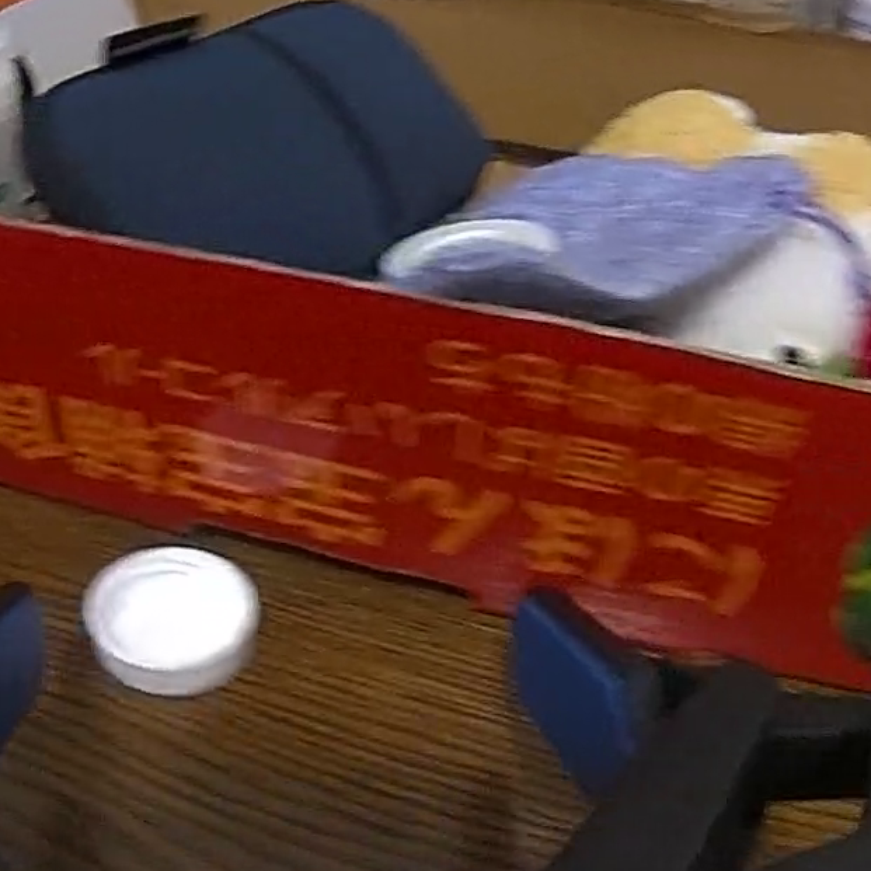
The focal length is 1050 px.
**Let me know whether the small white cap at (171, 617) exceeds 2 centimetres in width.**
Yes.

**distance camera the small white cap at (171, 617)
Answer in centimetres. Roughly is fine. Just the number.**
19

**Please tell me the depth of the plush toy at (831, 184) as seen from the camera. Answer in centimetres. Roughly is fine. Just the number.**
24

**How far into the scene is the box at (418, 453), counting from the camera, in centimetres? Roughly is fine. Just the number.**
18

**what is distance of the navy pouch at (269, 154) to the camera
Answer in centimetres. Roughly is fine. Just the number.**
22

